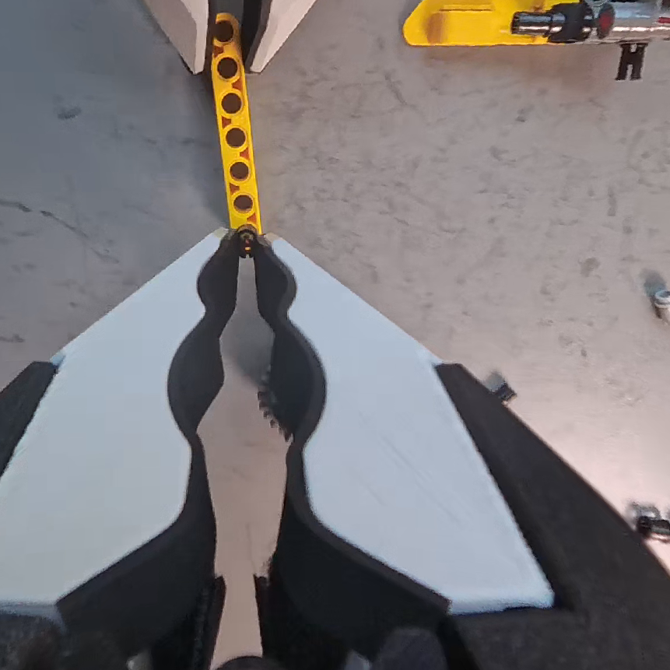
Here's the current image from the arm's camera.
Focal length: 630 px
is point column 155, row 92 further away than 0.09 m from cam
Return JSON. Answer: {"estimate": true}
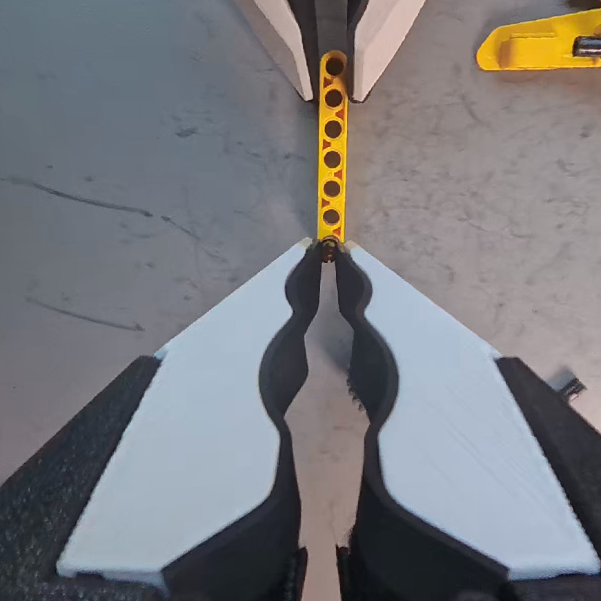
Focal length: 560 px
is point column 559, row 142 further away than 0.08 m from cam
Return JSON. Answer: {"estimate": true}
